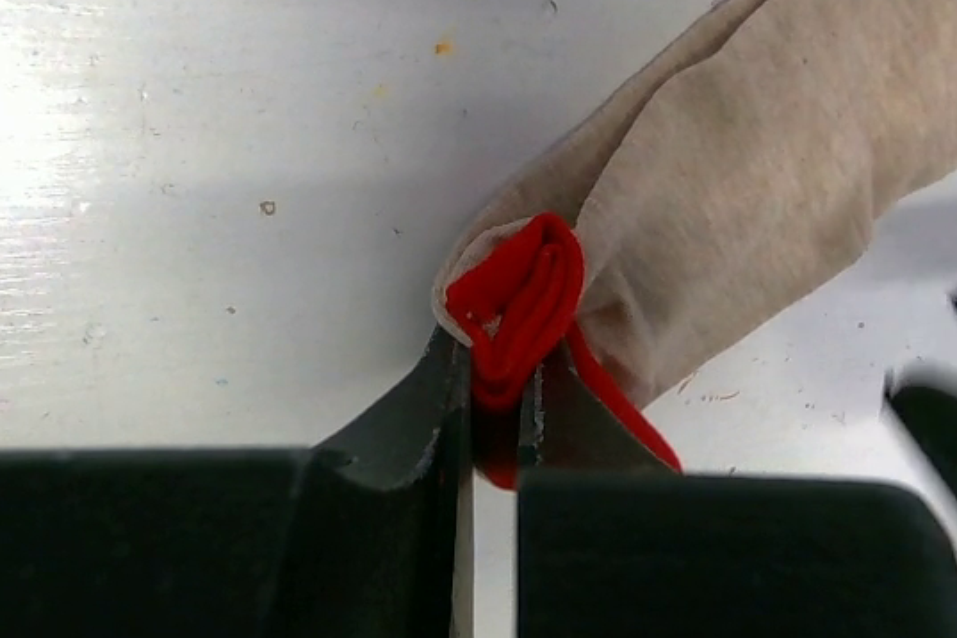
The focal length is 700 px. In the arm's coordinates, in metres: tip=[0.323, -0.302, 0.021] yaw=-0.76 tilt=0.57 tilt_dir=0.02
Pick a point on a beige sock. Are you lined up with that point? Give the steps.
Beige sock: pixel (729, 180)
Where the gripper would land: (491, 304)
Error right in the picture: about 0.059 m
Error up in the picture: about 0.023 m
Picture right, in the arm's axes = (cos(yaw), sin(yaw)) = (cos(-0.76), sin(-0.76)) = (0.725, -0.689)
Picture up, in the arm's axes = (-sin(yaw), cos(yaw)) = (0.689, 0.725)
Move = error right * picture right + error up * picture up = 0.059 * (0.725, -0.689) + 0.023 * (0.689, 0.725) = (0.059, -0.024) m
Target = tip + move = (0.323, -0.302) + (0.059, -0.024) = (0.382, -0.326) m
Length of the move = sqrt(0.059^2 + (-0.024)^2) = 0.064 m
Lined up (within 0.02 m)? 0.064 >= 0.02, so no
